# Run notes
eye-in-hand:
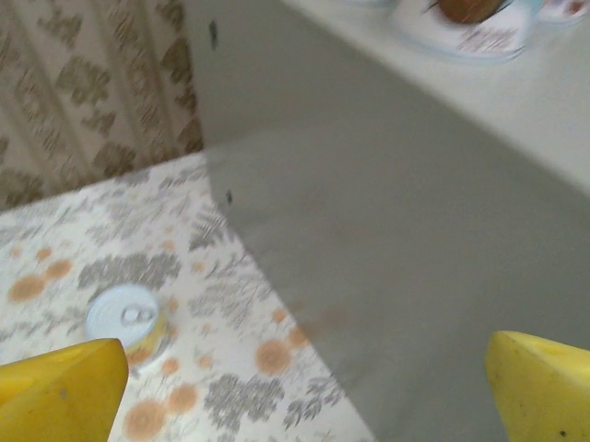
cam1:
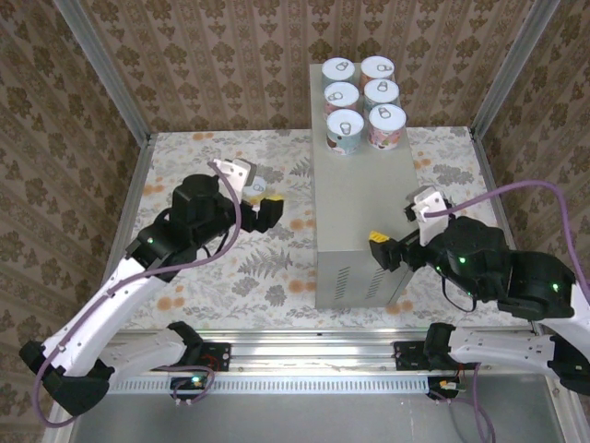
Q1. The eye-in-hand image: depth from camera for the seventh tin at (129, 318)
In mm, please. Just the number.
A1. 378

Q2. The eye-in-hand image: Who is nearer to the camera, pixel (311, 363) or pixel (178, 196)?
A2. pixel (311, 363)

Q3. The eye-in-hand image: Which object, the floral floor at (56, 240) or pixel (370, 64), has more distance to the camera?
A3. floral floor at (56, 240)

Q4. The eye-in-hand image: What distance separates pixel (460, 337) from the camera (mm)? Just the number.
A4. 203

